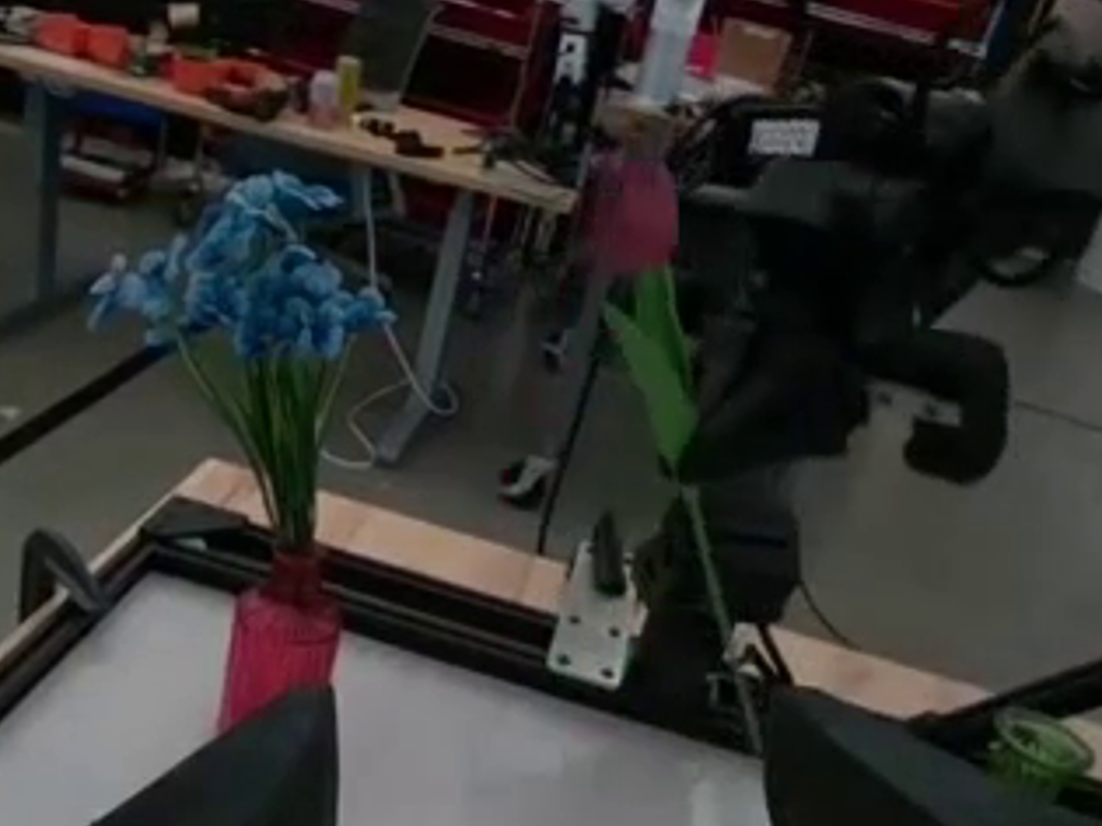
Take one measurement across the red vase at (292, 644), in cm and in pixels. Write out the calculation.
Actual size ≈ 5.5 cm
Edge pixels: (233, 634), (333, 651)
Size in pixels = √((333 − 233)² + (651 − 634)²) = 101 px
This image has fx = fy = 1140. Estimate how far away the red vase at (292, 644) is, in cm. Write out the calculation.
Distance = focal length × actual size ÷ size in pixels = 1140 × 5.5 ÷ 101 = 62.1 cm
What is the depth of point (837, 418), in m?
0.491
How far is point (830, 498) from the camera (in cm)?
332.3
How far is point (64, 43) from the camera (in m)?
2.906
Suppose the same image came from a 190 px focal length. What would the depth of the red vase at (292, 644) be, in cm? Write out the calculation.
Distance = focal length × actual size ÷ size in pixels = 190 × 5.5 ÷ 101 = 10.3 cm
